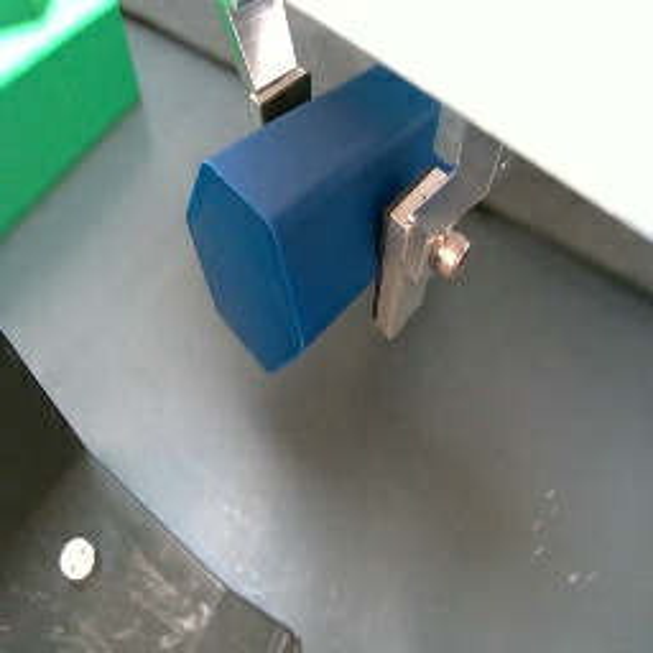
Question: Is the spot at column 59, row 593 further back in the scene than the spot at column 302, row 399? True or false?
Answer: false

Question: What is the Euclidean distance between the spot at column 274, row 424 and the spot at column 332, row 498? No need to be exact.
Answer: 3 cm

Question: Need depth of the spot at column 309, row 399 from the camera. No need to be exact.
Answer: 18 cm

